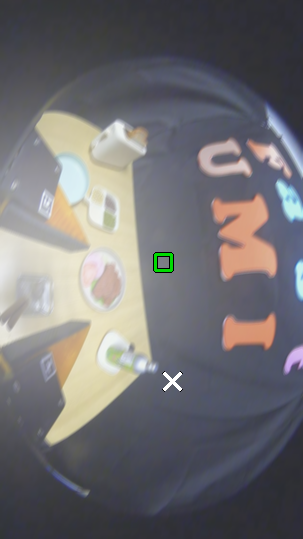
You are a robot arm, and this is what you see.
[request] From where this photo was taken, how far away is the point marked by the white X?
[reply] ~667 millimetres
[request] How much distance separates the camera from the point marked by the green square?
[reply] ~758 millimetres
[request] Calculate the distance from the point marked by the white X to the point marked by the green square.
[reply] ~618 millimetres
